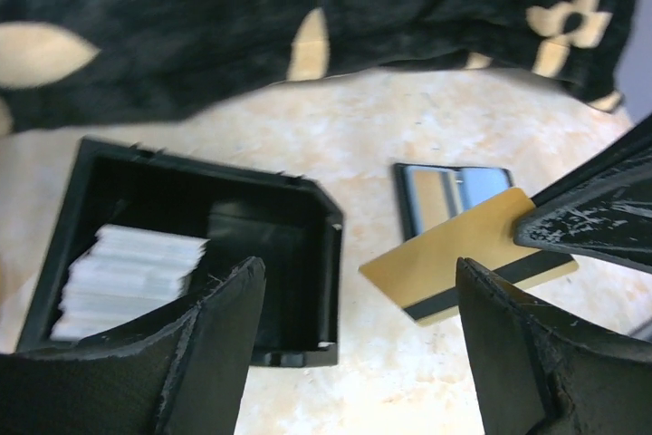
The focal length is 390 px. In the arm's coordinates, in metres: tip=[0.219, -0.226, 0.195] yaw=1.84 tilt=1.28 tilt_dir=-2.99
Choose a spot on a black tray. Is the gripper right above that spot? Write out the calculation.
Black tray: pixel (137, 188)
Spot straight below the gripper: (272, 323)
Offset right in the image: about -0.104 m
Offset up in the image: about 0.073 m
Image right, in the arm's axes = (cos(yaw), sin(yaw)) = (cos(1.84), sin(1.84)) = (-0.266, 0.964)
Image up, in the arm's axes = (-sin(yaw), cos(yaw)) = (-0.964, -0.266)
Move = offset right * image right + offset up * image up = -0.104 * (-0.266, 0.964) + 0.073 * (-0.964, -0.266) = (-0.043, -0.120) m
Goal = tip + move = (0.219, -0.226) + (-0.043, -0.120) = (0.176, -0.346) m
Length of the move = sqrt((-0.043)^2 + (-0.120)^2) = 0.127 m
Lined up (within 0.02 m)? 0.127 >= 0.02, so no
